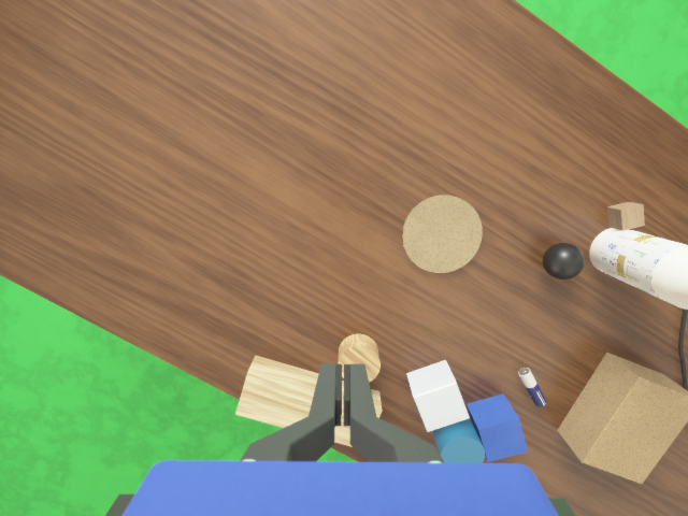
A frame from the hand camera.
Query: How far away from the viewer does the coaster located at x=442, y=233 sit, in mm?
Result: 435 mm
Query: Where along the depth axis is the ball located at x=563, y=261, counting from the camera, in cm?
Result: 40.7 cm
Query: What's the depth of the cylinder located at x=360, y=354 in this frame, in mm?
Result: 443 mm
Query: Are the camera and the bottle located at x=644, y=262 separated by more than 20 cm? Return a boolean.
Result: True
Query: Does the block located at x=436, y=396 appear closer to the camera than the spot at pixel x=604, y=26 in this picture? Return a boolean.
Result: True
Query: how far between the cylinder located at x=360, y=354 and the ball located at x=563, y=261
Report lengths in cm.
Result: 23.6 cm
